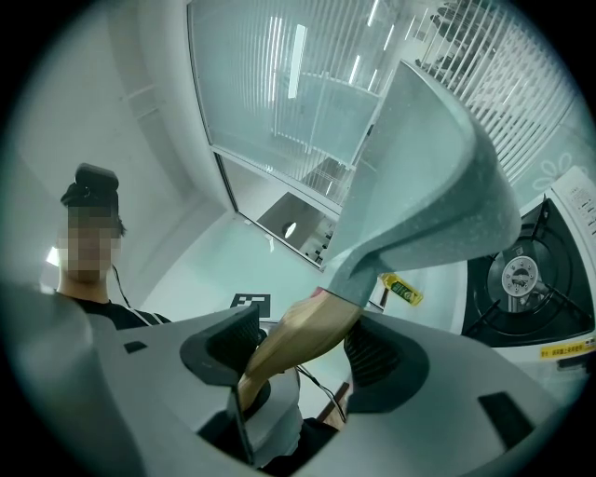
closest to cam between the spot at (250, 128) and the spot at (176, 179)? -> the spot at (250, 128)
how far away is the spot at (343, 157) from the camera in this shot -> about 54.8 centimetres
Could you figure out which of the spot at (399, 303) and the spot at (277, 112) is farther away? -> the spot at (277, 112)
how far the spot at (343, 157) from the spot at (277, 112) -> about 37.6 centimetres
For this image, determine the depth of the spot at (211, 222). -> about 175.3 centimetres
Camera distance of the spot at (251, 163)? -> about 85.9 centimetres
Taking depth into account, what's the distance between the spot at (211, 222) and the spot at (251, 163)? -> about 129.0 centimetres
